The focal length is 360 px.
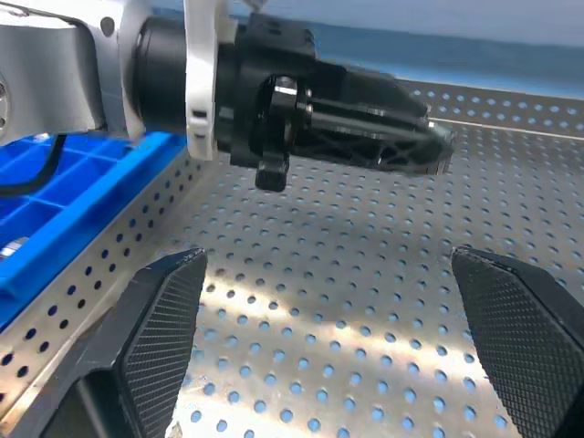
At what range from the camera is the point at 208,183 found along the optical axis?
34.5 cm

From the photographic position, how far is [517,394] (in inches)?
2.90

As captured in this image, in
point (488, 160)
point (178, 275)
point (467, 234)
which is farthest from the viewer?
point (488, 160)

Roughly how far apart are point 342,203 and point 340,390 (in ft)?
0.528

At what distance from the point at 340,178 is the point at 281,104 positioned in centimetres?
22.4

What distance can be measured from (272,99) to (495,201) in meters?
0.273

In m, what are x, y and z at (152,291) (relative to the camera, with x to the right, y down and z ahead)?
(-0.027, 0.015, 0.073)

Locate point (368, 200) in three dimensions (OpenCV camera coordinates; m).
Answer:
(0.075, -0.015, 0.324)

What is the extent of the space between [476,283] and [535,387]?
28 millimetres

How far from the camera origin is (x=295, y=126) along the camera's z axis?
13.9 cm

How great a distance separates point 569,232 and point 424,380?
19.5 centimetres

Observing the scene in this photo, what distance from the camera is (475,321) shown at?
3.60 inches

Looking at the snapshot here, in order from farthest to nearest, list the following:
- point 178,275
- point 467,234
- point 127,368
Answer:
1. point 467,234
2. point 178,275
3. point 127,368

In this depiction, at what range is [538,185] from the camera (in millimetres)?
336

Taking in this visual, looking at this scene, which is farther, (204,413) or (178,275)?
(204,413)

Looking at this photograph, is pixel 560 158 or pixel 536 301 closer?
pixel 536 301

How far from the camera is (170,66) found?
139mm

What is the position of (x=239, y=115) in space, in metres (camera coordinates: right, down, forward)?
(-0.018, -0.039, 0.139)

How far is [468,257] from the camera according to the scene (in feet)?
0.312

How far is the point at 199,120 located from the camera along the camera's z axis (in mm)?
141

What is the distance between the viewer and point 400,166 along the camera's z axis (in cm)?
15.2

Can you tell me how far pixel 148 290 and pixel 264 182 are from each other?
0.082 metres

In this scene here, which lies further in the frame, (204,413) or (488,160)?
(488,160)
